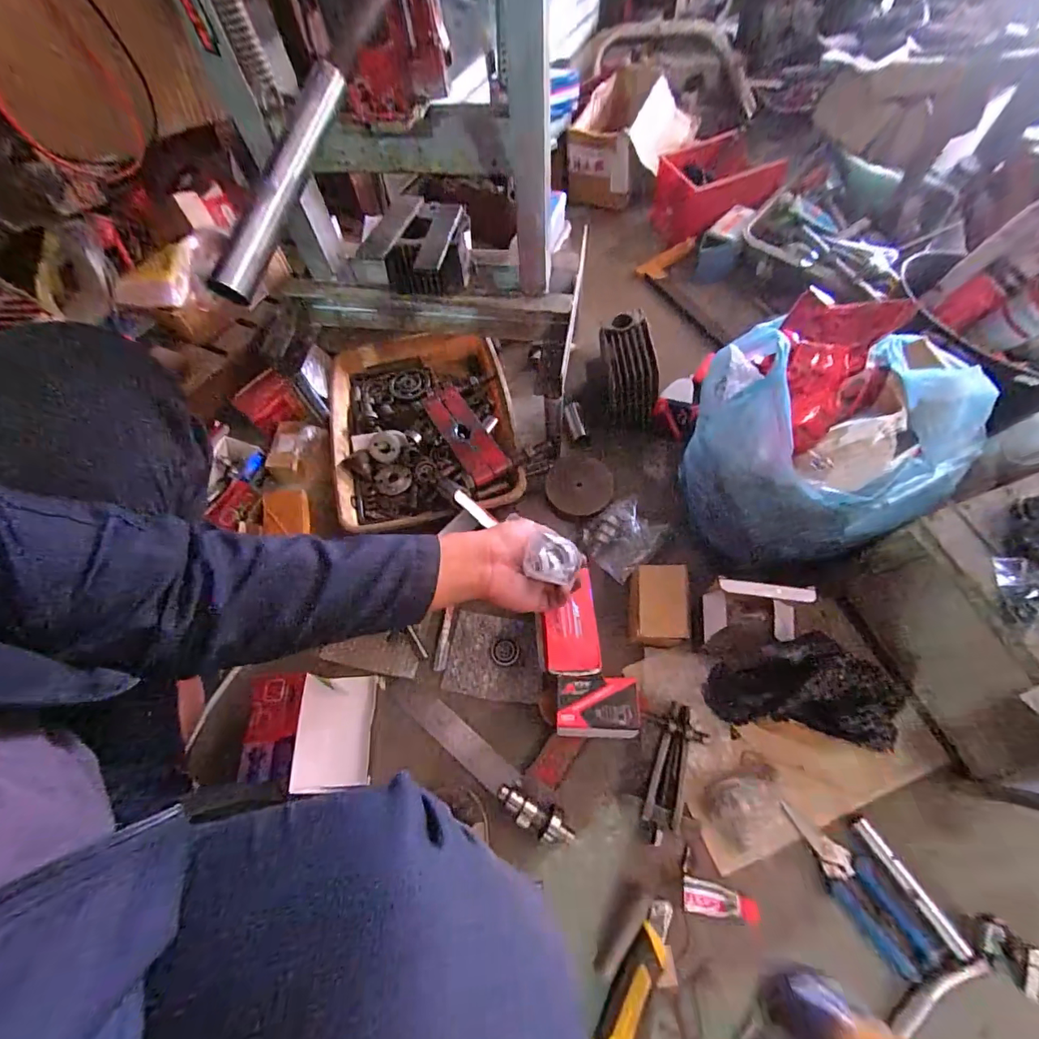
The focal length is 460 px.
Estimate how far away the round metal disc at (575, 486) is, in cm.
68.2
